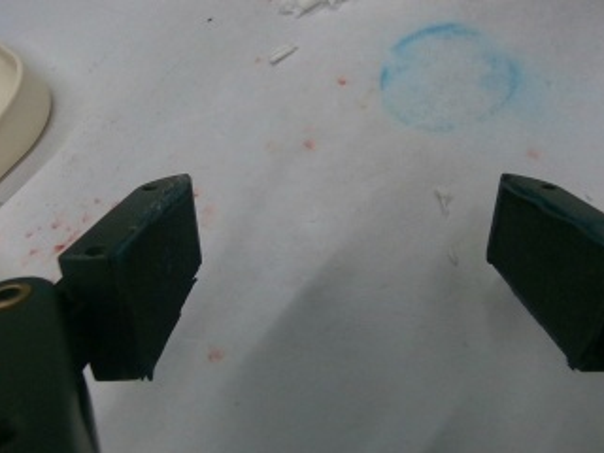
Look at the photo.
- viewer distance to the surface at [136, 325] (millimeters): 78
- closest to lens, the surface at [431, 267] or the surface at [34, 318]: surface at [34, 318]
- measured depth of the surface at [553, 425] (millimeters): 89
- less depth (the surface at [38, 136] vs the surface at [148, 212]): surface at [148, 212]
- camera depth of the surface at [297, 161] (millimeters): 142
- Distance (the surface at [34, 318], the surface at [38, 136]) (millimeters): 155
